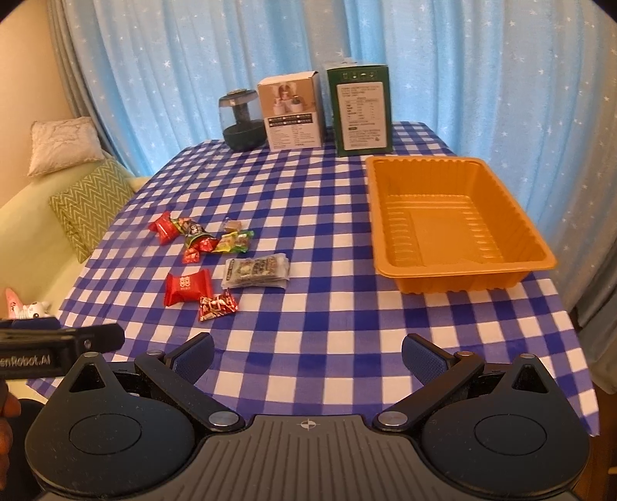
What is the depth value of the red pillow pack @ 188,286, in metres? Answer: 0.356 m
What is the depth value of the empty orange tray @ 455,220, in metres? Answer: 0.408 m
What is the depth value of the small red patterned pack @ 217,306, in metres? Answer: 0.339 m
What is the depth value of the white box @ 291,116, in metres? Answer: 0.626 m
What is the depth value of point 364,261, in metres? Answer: 0.375 m
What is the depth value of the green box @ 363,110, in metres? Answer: 0.531 m
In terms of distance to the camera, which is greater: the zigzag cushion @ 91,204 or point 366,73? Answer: the zigzag cushion @ 91,204
